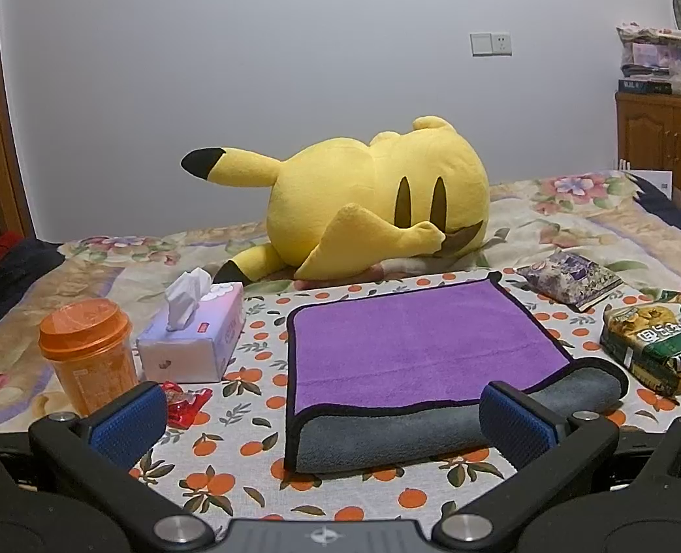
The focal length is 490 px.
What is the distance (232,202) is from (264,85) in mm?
467

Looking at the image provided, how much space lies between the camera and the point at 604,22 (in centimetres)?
165.3

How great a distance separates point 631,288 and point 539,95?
145.0cm

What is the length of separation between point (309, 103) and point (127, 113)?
0.71 m

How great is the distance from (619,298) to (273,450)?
48.8 cm

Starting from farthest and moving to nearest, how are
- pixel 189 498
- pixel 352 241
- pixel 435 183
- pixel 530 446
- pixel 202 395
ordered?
pixel 435 183
pixel 352 241
pixel 202 395
pixel 189 498
pixel 530 446

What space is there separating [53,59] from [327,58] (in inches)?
43.44

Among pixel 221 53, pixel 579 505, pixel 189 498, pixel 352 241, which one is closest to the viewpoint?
pixel 579 505

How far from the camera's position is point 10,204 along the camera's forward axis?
62.40 inches

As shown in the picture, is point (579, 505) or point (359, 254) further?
point (359, 254)

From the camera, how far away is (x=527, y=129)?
1.82m

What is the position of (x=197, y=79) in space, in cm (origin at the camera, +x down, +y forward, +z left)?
(-73.7, 165.5, 53.1)

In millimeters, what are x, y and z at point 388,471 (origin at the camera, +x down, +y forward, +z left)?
(152, 358, -38)

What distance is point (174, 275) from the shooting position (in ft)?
2.92

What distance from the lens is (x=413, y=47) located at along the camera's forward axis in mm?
1680

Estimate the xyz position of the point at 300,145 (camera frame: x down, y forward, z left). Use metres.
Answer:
(-0.494, 1.782, 0.151)

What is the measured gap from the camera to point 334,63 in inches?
66.25

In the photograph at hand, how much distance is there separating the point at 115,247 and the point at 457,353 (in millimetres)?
801

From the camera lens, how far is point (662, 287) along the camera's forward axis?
2.022 feet

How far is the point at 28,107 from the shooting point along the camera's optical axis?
1607 mm

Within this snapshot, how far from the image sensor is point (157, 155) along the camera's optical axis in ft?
5.71

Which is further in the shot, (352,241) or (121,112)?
(121,112)

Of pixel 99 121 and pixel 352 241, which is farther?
pixel 99 121
